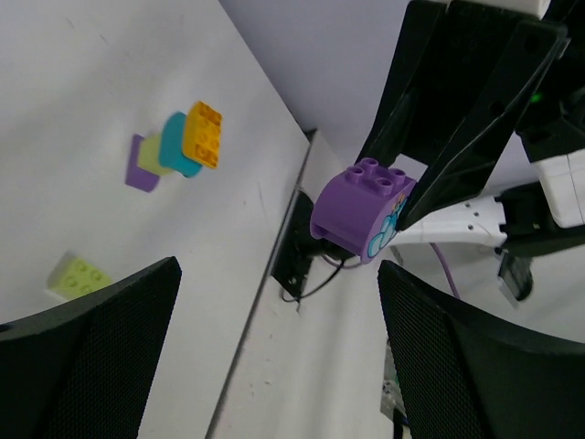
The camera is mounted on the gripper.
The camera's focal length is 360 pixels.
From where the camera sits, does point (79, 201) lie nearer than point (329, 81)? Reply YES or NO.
YES.
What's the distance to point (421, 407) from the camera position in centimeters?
10.0 centimeters.
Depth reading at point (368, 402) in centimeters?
79.8 centimeters.
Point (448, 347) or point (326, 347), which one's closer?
Point (448, 347).
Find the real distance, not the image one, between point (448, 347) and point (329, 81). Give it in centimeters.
71.1 centimeters.
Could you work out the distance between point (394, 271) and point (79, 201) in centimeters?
33.6 centimeters.
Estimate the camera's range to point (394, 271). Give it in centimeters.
12.9 centimeters.
